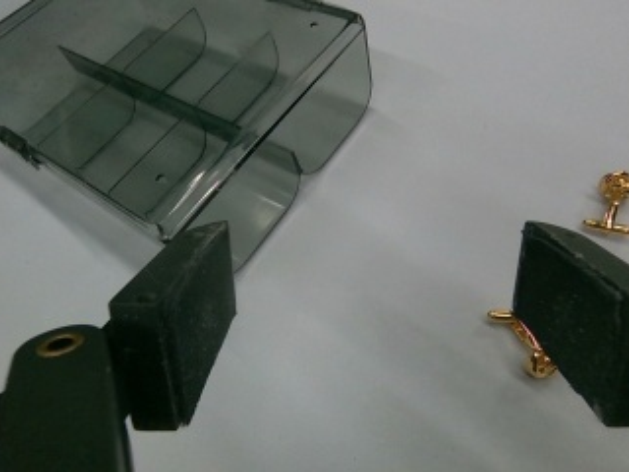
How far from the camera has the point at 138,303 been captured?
6.8cm

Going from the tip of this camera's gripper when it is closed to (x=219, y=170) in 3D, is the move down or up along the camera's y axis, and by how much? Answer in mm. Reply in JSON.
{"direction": "up", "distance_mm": 29}

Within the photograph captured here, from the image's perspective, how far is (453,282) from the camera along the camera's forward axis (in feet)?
0.531

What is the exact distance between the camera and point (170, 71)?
0.843 ft

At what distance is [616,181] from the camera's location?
0.158 metres

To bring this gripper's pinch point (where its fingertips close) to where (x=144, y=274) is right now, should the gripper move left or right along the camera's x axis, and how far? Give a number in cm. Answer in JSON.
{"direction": "left", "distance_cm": 4.8}

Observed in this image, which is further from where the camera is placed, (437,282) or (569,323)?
(437,282)

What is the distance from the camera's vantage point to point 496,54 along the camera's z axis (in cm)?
21.6

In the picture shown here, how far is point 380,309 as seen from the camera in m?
0.164

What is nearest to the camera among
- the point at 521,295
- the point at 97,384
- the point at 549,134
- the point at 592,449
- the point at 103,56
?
the point at 97,384

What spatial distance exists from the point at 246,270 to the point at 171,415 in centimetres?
11.5

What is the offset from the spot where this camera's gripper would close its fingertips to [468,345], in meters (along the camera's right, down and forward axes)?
(0.037, 0.033, 0.038)

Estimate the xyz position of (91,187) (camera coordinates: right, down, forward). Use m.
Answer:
(-0.082, -0.018, 0.166)

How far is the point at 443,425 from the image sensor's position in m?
0.139

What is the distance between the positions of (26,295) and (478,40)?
0.261 meters

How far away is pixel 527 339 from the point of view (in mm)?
143

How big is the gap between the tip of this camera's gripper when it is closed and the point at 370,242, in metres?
0.068

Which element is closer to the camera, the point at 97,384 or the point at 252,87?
the point at 97,384

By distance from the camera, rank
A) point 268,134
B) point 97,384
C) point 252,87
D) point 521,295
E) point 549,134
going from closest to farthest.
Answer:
point 97,384, point 521,295, point 268,134, point 549,134, point 252,87

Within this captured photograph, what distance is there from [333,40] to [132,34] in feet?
0.586

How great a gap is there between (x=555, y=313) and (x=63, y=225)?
0.747 ft

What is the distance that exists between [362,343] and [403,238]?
0.153 ft

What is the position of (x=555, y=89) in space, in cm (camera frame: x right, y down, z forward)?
(11.6, -7.1, 19.6)

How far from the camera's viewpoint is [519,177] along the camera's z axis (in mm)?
177

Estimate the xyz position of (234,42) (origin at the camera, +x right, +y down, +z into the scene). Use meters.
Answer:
(-0.045, -0.112, 0.251)

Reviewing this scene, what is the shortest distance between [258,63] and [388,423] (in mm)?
185

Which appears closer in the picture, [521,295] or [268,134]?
[521,295]
